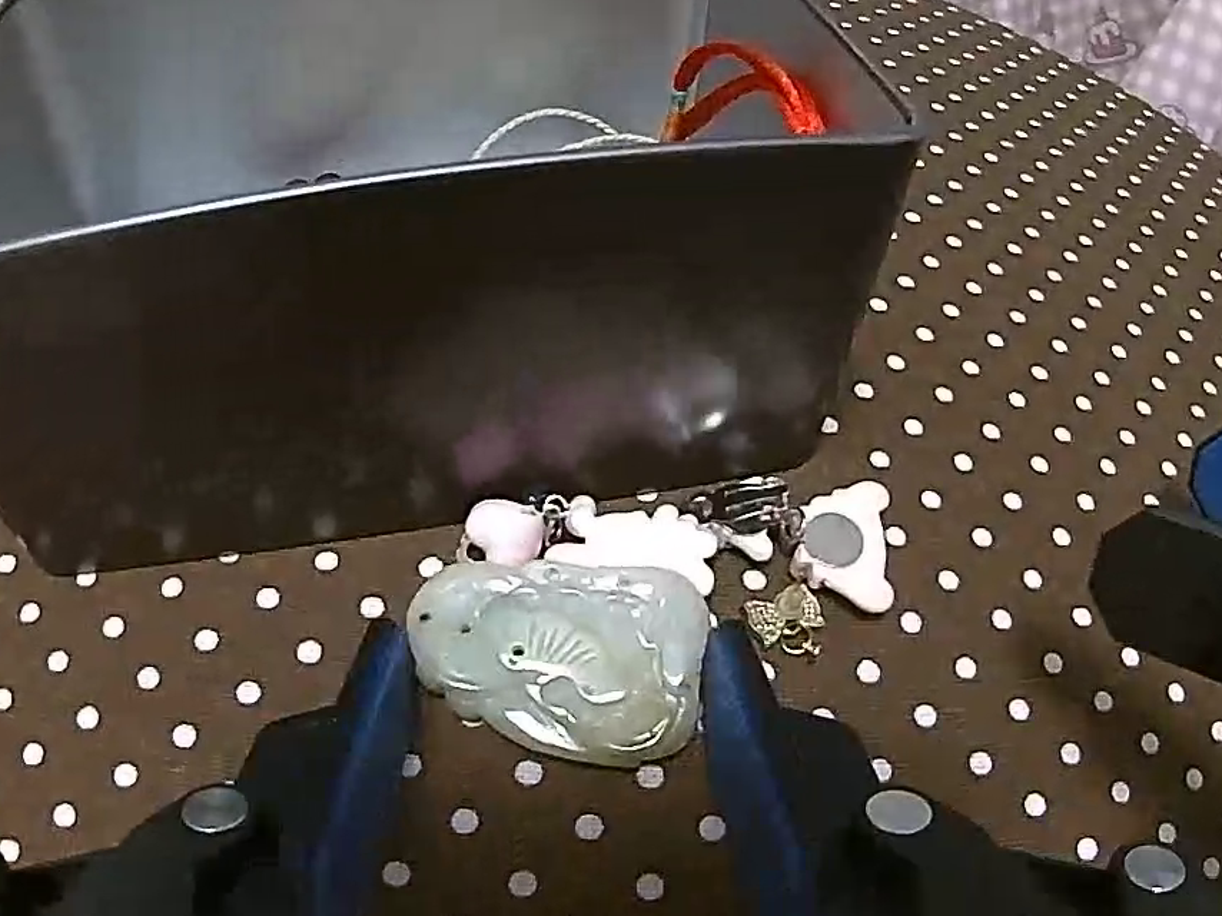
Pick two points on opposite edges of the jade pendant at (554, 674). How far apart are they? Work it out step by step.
Actual span ~ 2.8 cm
Edge pixels: (547, 755), (566, 560)
Span in pixels = sqrt((566 - 547)**2 + (755 - 560)**2) = 196 px
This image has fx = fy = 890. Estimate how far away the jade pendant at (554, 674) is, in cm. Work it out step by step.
Depth = focal length * actual span / span in pixels = 890 * 2.8 / 196 = 12.7 cm
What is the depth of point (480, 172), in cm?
9.2
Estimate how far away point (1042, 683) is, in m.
0.12
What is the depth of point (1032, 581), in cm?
13.6
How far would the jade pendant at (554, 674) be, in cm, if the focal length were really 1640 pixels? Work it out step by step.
Depth = focal length * actual span / span in pixels = 1640 * 2.8 / 196 = 23.4 cm
